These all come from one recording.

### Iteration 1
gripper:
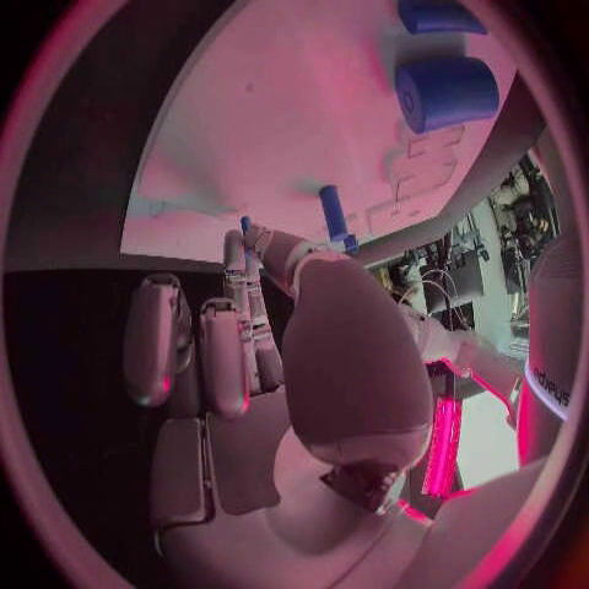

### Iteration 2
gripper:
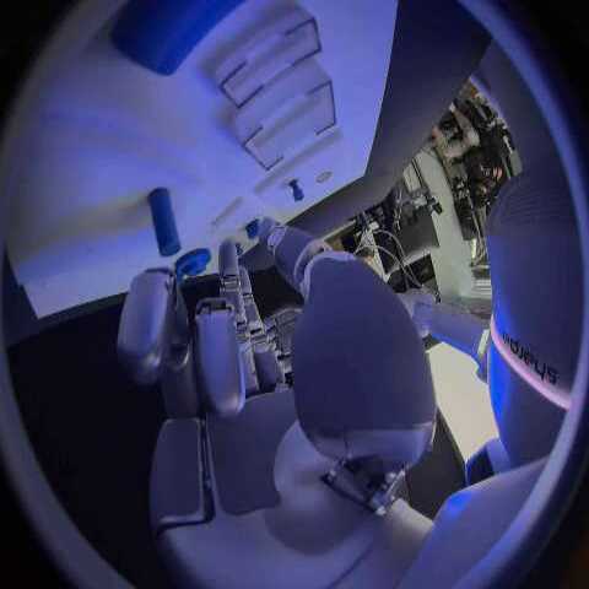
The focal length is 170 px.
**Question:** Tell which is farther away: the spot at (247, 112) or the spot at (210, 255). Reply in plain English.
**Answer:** It would be the spot at (210, 255).

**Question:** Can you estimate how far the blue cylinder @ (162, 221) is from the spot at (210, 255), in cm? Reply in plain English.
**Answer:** Looks like 18.4 centimeters.

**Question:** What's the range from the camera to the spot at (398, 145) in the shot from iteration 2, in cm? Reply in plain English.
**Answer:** Roughly 20.3 centimeters.

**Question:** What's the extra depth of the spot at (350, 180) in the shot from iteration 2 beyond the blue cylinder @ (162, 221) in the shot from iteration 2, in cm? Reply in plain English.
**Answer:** I'd say 18.5 centimeters.

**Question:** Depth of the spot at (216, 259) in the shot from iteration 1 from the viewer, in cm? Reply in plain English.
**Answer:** Estimated at 24.2 centimeters.

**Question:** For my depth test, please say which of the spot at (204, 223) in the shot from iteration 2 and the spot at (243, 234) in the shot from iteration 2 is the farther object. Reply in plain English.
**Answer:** The farther one is the spot at (243, 234) in the shot from iteration 2.

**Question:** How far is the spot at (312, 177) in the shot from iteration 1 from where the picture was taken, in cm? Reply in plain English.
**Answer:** Around 12.9 centimeters.

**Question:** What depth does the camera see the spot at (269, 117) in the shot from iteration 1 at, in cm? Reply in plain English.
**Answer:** Close to 7.3 centimeters.

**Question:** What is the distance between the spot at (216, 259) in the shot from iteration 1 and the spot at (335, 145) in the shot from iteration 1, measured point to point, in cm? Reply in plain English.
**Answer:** I'd say 21.0 centimeters.

